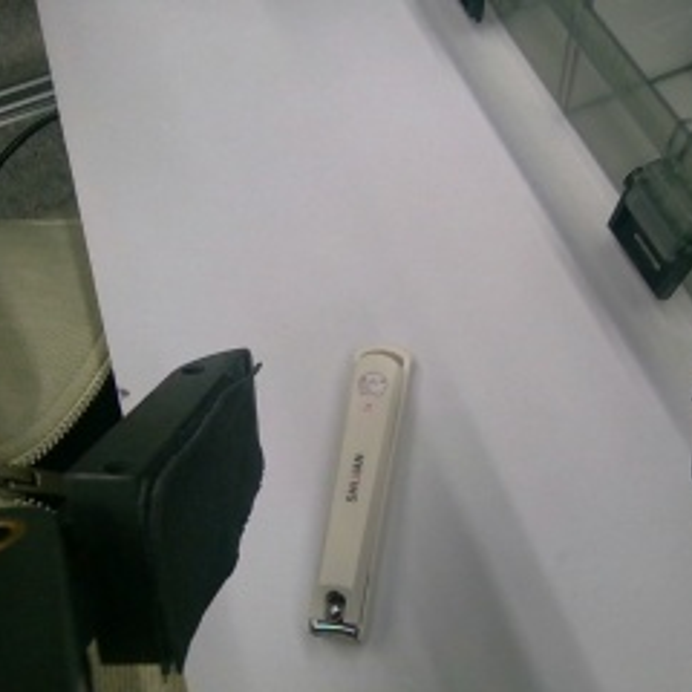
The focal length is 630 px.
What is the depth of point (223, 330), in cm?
17.5
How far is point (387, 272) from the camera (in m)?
0.179
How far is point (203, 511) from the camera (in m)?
0.073
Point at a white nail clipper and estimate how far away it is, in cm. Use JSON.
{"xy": [384, 364], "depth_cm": 15.8}
